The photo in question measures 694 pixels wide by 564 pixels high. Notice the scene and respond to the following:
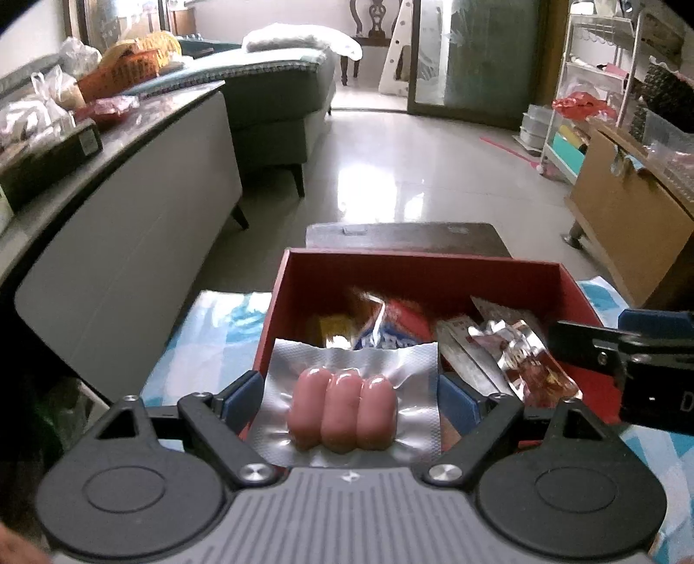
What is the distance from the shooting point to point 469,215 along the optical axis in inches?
34.84

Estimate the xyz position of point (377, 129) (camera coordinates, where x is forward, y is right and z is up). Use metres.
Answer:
(1.356, 0.129, 0.801)

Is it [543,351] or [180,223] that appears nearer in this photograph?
[543,351]

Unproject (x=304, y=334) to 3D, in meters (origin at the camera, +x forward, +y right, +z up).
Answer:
(0.297, -0.042, -0.032)

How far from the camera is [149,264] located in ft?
1.35

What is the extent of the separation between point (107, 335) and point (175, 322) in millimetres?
176

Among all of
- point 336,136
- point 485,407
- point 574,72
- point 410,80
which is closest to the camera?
point 485,407

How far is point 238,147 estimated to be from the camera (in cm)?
76.2

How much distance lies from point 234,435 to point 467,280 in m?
0.27

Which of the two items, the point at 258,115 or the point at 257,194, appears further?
the point at 257,194

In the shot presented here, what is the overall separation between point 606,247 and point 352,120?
1322 millimetres

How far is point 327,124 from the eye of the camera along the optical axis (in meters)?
1.41

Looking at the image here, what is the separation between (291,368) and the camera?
0.512 feet

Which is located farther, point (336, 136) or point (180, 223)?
point (336, 136)

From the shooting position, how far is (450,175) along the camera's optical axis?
41.38 inches

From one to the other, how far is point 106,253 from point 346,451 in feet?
1.22

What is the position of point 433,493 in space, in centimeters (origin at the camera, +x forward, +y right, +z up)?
(5.3, 1.6, -3.7)

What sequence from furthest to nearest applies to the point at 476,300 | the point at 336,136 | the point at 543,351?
the point at 336,136 → the point at 476,300 → the point at 543,351

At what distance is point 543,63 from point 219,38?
106.57 inches

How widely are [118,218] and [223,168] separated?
1.140 feet

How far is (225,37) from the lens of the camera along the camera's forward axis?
2071 millimetres

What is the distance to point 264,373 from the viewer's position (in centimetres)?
19.6

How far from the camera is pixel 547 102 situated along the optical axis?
1193mm
